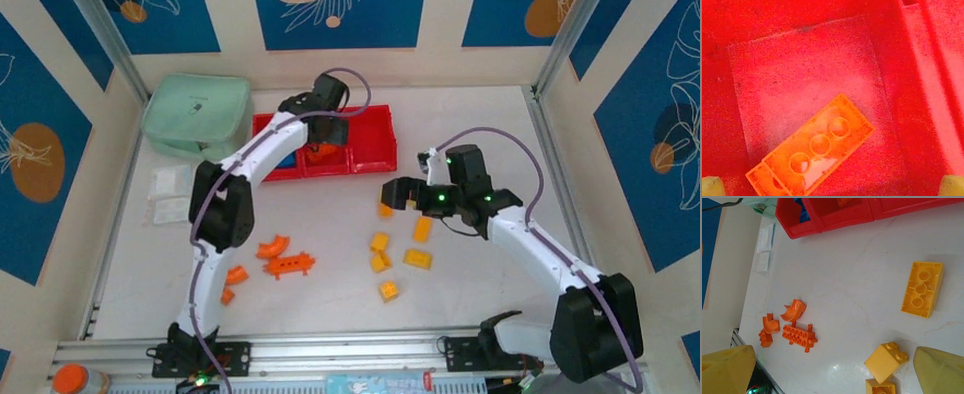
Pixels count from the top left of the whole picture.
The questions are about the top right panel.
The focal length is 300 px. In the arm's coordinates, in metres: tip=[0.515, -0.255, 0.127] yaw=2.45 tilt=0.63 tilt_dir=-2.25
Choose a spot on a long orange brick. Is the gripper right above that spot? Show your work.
Long orange brick: pixel (811, 154)
Spot straight below the gripper: (831, 166)
Error right in the picture ≈ -0.012 m
Error up in the picture ≈ 0.007 m
Picture right, in the arm's axes = (cos(yaw), sin(yaw)) = (cos(2.45), sin(2.45)) = (-0.770, 0.638)
Picture up, in the arm's axes = (-sin(yaw), cos(yaw)) = (-0.638, -0.770)
Move = error right * picture right + error up * picture up = -0.012 * (-0.770, 0.638) + 0.007 * (-0.638, -0.770) = (0.005, -0.013) m
Goal = tip + move = (0.515, -0.255) + (0.005, -0.013) = (0.520, -0.268) m
Distance to move = sqrt(0.005^2 + (-0.013)^2) = 0.014 m
Lined up (within 0.02 m)? 0.014 < 0.02, so yes
